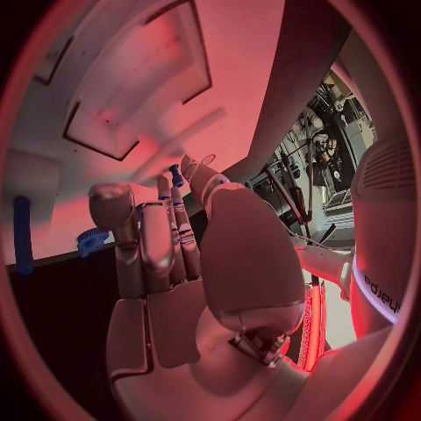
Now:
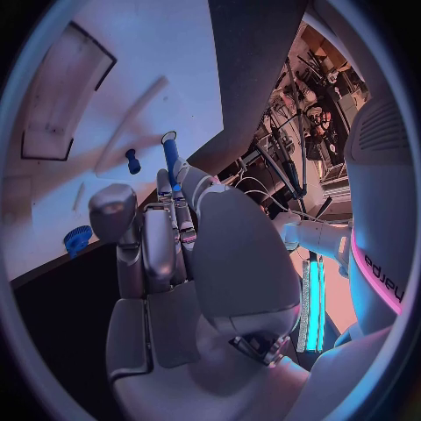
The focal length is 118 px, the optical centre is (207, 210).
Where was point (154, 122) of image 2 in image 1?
[202, 144]
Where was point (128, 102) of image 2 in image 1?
[189, 121]
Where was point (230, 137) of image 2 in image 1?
[248, 163]
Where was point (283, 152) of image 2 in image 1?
[291, 178]
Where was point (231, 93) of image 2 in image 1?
[261, 127]
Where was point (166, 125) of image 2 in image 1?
[209, 149]
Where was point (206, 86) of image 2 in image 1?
[248, 121]
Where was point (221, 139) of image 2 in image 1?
[241, 164]
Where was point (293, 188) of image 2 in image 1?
[298, 212]
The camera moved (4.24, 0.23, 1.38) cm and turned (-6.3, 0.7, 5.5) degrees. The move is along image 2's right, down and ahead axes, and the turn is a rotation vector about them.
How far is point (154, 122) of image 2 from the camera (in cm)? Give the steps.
In image 1: (202, 144)
Lens distortion: too large to triangulate
Depth by eye ≈ 10.4 cm
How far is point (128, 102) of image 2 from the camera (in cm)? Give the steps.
In image 1: (189, 121)
Lens distortion: too large to triangulate
Depth by eye ≈ 6.9 cm
